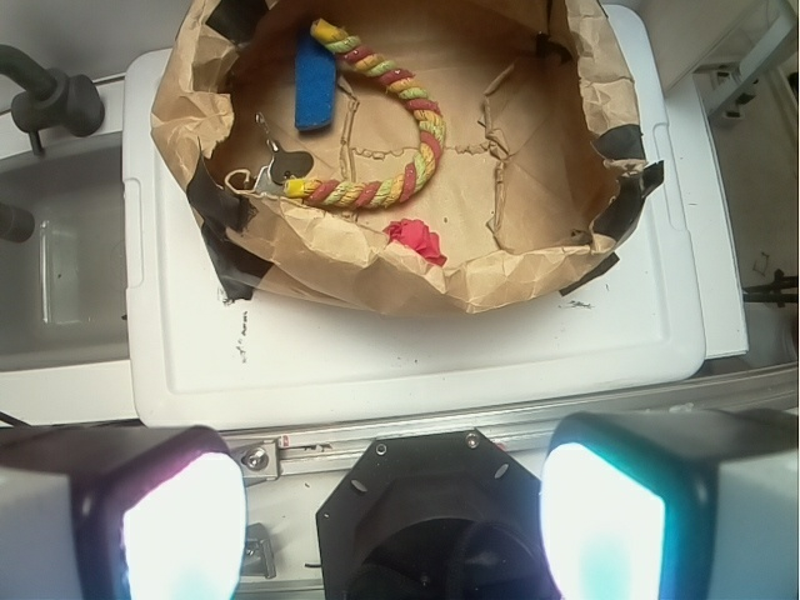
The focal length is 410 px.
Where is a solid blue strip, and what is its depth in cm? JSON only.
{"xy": [314, 81], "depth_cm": 29.4}
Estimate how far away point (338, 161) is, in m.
0.31
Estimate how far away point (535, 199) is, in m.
0.31
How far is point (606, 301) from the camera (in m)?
0.31
